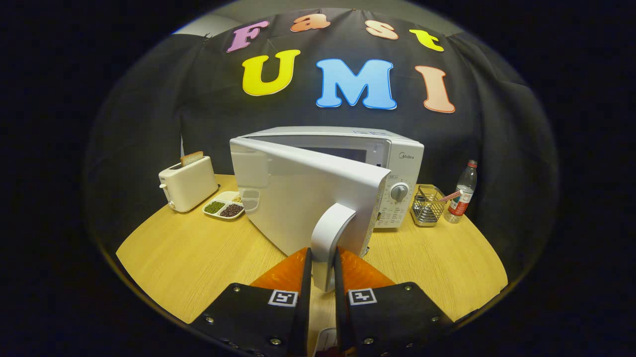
Please tell me the depth of the toaster seen at x=187, y=183 as seen from the camera.
(a) 7.8 inches
(b) 15.6 inches
Answer: b
How far is it from the microwave seen at x=397, y=158 over to the door handle seen at x=332, y=238?
(a) 4.9 inches
(b) 9.0 inches
Answer: b
Camera distance of the door handle seen at x=332, y=238?
(a) 4.6 inches
(b) 1.3 inches
(c) 2.4 inches
(d) 8.7 inches
Answer: a
Roughly how much farther back than the microwave seen at x=397, y=158 is the food tray seen at x=223, y=206?
(a) 53.1 inches
(b) 7.4 inches
(c) 27.6 inches
(d) 14.3 inches
Answer: b
Where along the depth axis is the spot at x=446, y=164, counting from the camera?
(a) 32.3 inches
(b) 22.6 inches
Answer: b
